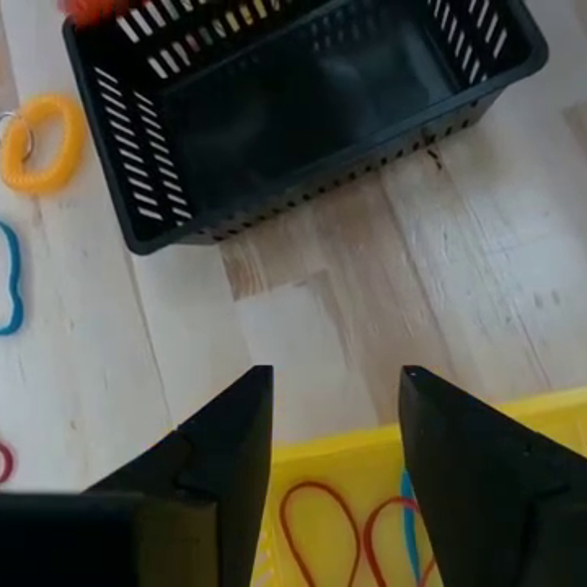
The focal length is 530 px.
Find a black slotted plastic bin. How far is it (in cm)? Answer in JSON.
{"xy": [258, 98], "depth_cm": 24.8}
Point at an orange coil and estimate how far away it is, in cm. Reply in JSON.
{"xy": [48, 106], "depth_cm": 27.8}
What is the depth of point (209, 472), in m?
0.062
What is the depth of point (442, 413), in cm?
8.1
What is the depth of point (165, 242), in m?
0.189
